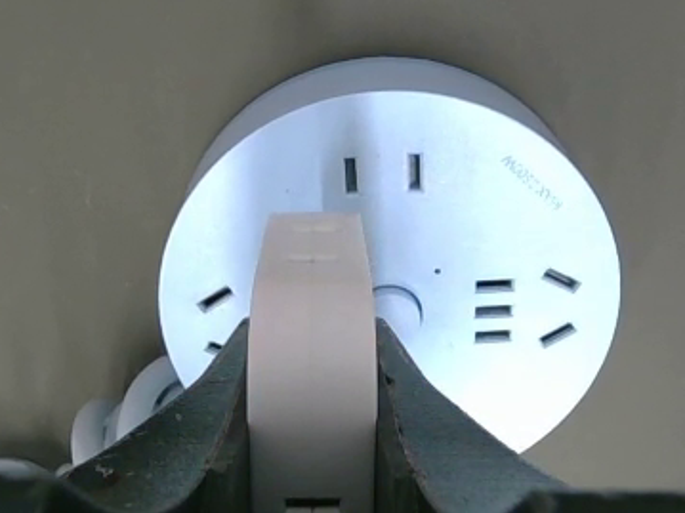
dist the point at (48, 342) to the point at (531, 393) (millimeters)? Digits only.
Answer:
125
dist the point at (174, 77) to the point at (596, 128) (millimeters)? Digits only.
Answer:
98
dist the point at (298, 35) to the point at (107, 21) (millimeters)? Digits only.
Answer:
42
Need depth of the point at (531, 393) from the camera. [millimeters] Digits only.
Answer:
176
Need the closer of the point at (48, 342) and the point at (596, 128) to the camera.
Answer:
point at (596, 128)
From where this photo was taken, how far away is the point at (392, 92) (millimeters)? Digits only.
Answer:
145
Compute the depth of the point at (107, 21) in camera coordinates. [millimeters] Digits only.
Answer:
162
